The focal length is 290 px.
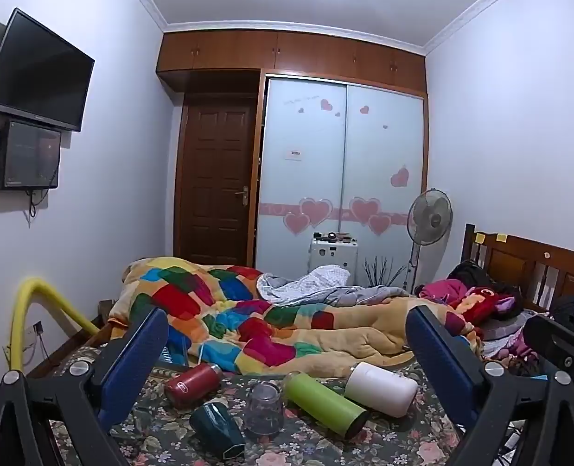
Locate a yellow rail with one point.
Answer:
(19,321)

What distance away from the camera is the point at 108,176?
1696mm

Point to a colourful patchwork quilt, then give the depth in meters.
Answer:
(239,313), 1.058 meters

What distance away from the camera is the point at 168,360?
0.716 metres

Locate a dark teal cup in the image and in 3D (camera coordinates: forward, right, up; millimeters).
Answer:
(217, 428), at (358, -107, -305)

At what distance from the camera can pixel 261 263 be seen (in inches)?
96.78

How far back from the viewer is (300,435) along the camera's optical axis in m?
0.412

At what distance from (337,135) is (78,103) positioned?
1.974 meters

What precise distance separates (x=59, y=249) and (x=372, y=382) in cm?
159.6

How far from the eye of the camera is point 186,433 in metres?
0.389

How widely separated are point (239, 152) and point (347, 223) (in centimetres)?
136.6

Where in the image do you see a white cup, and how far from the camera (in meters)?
(381, 388), 0.454 meters

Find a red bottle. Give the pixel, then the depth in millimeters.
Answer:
[192,384], 468 millimeters

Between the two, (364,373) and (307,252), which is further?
(307,252)

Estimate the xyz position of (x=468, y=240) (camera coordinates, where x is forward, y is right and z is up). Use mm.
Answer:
(1627, 1206, -54)

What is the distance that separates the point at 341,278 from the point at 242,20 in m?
2.353

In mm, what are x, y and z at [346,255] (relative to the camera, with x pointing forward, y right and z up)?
(2114, 444, -173)

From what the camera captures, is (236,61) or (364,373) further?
(236,61)

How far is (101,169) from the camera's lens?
159.1 centimetres

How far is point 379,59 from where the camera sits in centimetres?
219.2

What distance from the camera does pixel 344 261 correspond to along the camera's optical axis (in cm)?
212.0

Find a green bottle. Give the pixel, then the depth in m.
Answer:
[326, 403], 0.437 m

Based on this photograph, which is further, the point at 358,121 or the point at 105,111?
the point at 358,121
